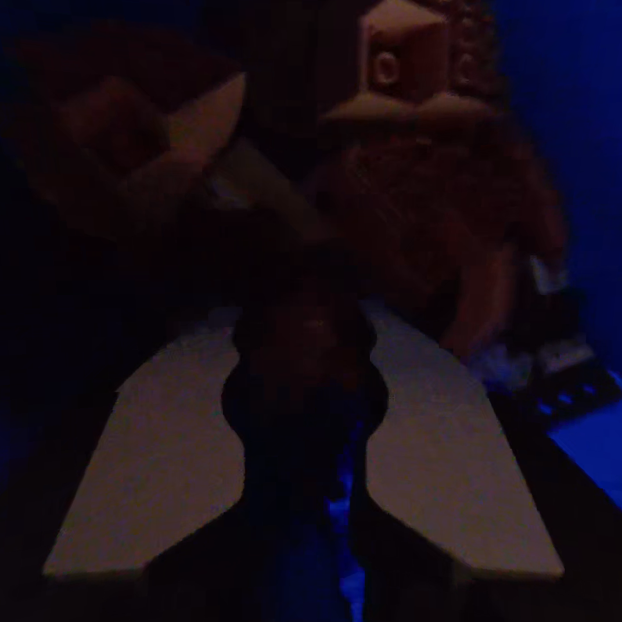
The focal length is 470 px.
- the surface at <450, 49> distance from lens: 11.8 centimeters.
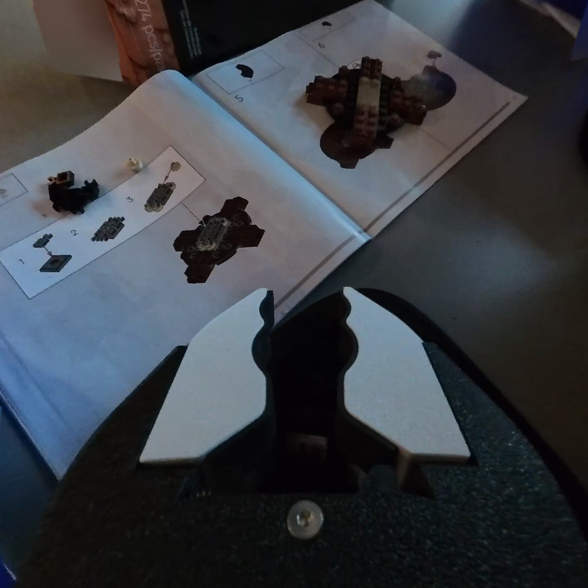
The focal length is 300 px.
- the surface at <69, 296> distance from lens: 16.0 centimeters.
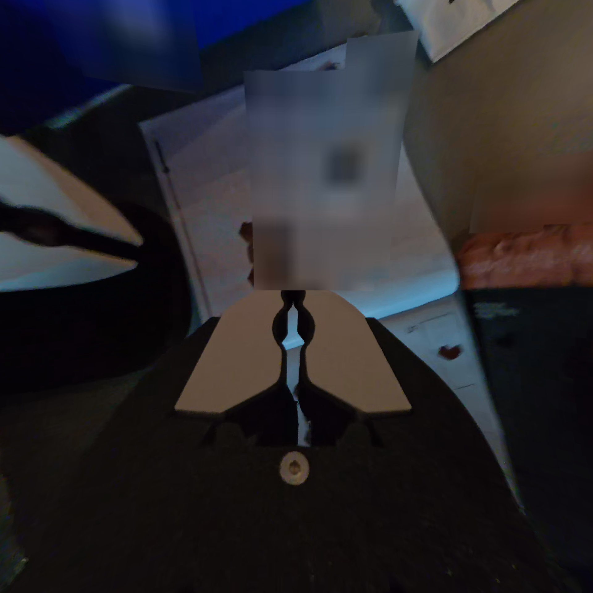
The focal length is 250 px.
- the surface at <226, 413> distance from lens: 6.3 centimeters.
